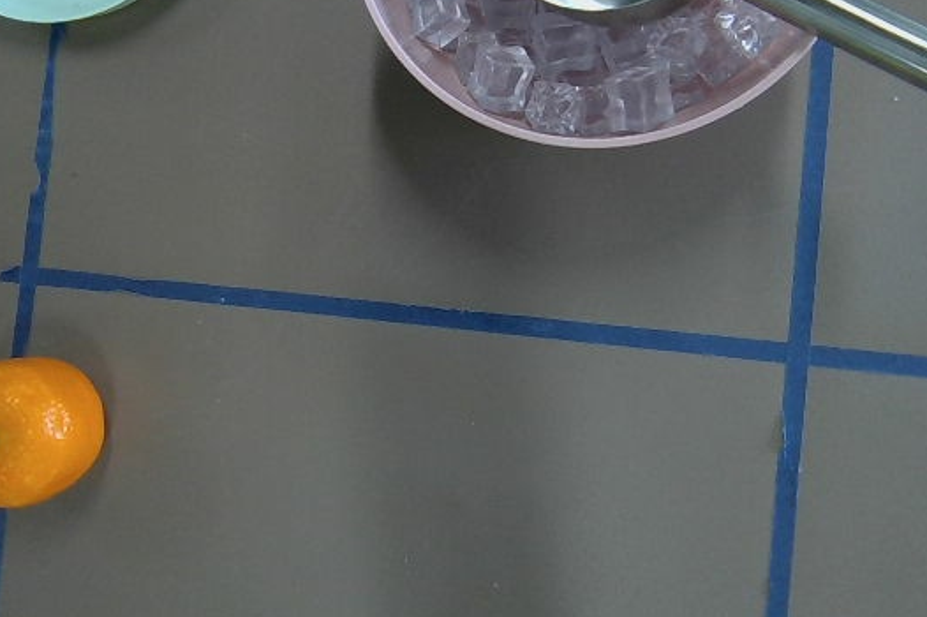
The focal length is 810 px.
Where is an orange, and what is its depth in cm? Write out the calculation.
Location: (22, 418)
Endpoints: (21, 358), (21, 506)
Size in the image = 506 - 358 = 148 px
True size ≈ 7.1 cm
Distance from the camera = focal length × true size / size in the image = 810 × 7.1 / 148 = 38.9 cm
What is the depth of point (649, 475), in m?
0.394
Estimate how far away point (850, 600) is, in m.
0.378
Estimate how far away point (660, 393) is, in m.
0.396
